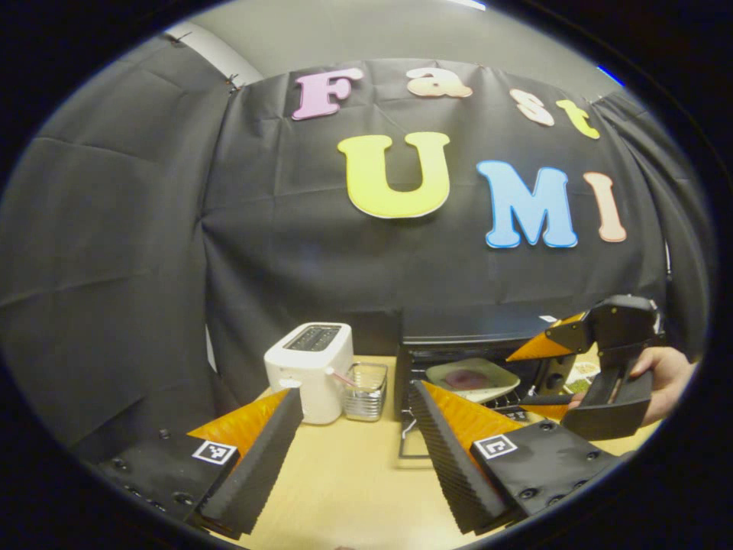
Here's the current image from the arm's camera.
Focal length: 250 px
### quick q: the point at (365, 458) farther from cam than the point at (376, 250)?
No

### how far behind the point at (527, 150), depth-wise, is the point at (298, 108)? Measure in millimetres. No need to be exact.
Looks like 117 millimetres.

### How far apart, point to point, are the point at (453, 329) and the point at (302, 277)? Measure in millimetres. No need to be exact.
approx 480 millimetres

